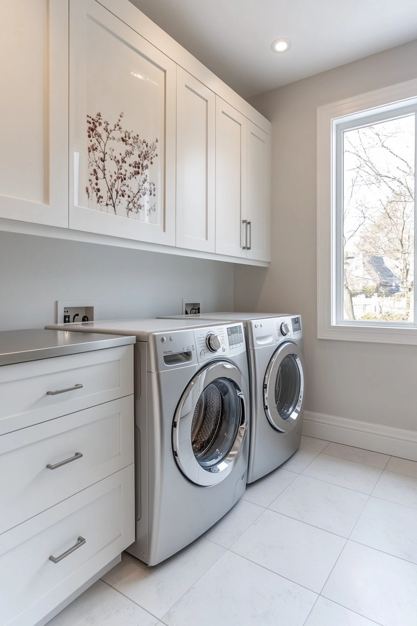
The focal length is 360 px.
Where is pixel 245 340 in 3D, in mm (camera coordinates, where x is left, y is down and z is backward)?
(-181, 133, -1741)

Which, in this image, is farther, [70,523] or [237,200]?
[237,200]

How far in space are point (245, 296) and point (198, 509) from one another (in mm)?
1746

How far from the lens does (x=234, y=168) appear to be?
2.23m

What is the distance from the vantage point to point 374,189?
92.1 inches

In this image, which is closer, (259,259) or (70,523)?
(70,523)

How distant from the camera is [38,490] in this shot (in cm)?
96

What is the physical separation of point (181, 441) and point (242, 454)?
1.60ft

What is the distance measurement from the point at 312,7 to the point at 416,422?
233cm

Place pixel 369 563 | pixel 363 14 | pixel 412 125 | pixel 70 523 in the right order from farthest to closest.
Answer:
pixel 412 125
pixel 363 14
pixel 369 563
pixel 70 523

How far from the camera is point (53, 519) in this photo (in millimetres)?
1001

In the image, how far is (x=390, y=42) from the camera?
2092 mm

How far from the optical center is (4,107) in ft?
3.63

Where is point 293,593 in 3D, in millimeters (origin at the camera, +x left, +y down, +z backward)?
(-282, 925, -1189)

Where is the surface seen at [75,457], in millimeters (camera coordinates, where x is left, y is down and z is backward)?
(391, 423, -1055)

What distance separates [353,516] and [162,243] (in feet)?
4.95

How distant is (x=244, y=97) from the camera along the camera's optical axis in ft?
9.07

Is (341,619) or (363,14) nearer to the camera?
(341,619)

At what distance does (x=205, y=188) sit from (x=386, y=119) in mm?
1295

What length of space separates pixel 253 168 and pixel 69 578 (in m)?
2.34

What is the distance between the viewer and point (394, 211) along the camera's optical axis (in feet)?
7.44

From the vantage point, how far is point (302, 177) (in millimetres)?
2518

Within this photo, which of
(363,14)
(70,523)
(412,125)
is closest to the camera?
(70,523)
